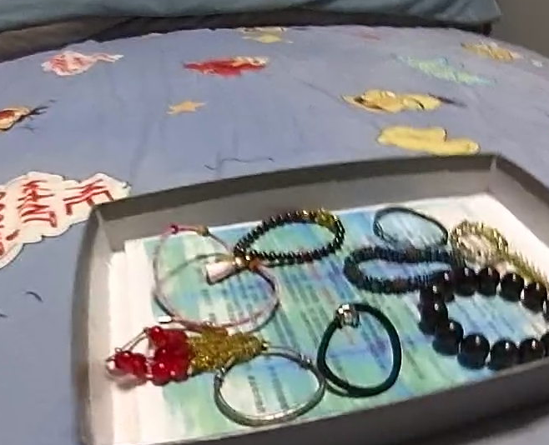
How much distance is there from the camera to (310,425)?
0.16 m

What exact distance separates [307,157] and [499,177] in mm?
158

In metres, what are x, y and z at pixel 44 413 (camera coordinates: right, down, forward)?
(-0.101, 0.082, 0.198)

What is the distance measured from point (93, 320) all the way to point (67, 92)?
1.790 feet

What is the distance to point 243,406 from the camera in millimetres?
205

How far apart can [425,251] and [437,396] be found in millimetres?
141

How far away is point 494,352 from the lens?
222 mm

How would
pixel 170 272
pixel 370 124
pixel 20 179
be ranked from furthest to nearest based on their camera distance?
pixel 370 124, pixel 20 179, pixel 170 272

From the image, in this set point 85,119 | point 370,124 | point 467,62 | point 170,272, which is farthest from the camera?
point 467,62

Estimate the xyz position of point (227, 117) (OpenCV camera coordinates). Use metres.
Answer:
(-0.047, -0.114, 0.543)

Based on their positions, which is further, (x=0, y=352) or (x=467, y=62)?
(x=467, y=62)

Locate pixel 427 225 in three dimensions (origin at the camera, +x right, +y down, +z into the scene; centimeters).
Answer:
(10.2, -0.2, 33.4)

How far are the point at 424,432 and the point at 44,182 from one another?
36.2cm

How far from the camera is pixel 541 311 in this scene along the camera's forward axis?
26.2cm

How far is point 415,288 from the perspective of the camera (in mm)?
276

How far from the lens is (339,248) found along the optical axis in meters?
0.31

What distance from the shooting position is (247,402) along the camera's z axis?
0.680ft

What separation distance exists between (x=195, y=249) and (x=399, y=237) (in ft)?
0.42

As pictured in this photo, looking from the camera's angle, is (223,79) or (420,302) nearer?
(420,302)

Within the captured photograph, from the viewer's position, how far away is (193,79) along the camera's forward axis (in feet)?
2.28

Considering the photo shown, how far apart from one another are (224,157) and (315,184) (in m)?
0.12

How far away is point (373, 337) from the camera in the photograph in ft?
0.80

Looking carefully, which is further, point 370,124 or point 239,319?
point 370,124
